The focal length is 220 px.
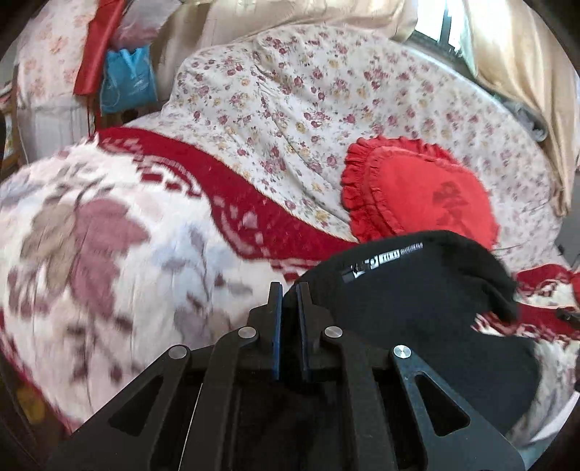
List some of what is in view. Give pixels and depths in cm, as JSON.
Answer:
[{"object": "plush fleecy blanket", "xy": [108, 253], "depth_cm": 15.7}]

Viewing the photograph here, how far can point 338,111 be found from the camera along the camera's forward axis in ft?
1.621

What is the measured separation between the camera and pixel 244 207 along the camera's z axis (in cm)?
33.0

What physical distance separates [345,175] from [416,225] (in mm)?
193

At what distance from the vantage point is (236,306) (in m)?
0.240

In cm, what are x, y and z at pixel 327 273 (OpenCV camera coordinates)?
(3.1, 2.8, 16.8)

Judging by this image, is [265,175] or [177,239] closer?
[177,239]

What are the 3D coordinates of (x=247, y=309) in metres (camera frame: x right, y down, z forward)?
(-0.045, 0.082, 0.238)

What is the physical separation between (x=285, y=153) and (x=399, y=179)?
244 mm

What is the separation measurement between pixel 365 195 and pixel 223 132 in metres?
0.373

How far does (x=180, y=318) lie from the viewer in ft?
0.639

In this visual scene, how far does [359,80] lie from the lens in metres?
0.445

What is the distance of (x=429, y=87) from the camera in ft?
1.363

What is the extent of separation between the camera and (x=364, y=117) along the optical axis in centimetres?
48.3

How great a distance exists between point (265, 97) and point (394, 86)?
340 millimetres

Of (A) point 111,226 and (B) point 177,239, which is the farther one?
(B) point 177,239

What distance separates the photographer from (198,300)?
22.4 centimetres
